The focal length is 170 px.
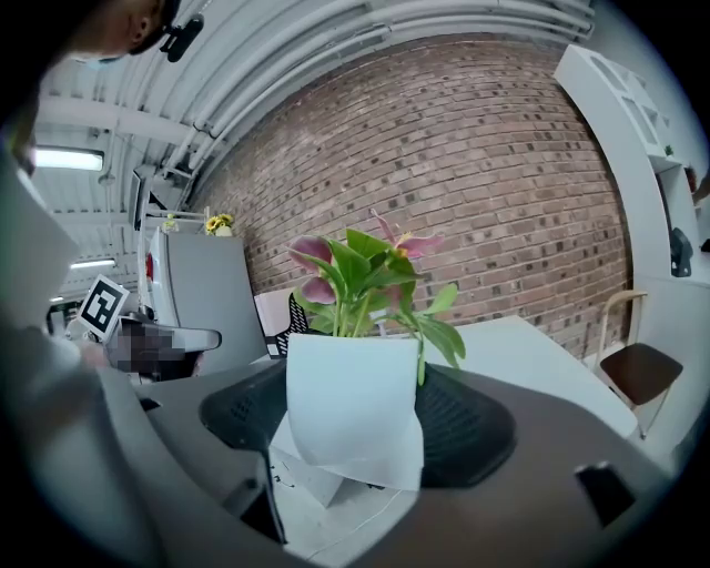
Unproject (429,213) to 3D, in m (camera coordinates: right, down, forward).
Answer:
(0.314, -0.283, 0.655)

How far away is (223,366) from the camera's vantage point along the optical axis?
0.730 metres

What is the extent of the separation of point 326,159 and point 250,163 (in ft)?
2.564

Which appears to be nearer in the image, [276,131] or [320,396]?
[320,396]

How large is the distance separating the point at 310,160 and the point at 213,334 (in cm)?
102.5

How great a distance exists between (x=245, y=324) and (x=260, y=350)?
0.198m

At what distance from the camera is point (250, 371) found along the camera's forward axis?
63mm

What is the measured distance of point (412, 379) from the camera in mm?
72

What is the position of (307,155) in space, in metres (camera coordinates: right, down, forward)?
(-0.290, -0.742, 0.848)

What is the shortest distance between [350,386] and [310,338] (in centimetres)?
3.0

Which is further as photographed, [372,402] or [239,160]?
[239,160]

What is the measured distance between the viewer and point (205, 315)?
2.354 ft

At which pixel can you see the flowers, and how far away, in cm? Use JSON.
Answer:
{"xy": [366, 279], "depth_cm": 9.1}

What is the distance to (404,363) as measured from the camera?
0.074 meters

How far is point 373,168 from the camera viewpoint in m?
0.720

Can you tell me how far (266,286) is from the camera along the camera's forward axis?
106.7cm

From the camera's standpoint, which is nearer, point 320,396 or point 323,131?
point 320,396

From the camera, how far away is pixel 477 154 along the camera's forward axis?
1.755 feet
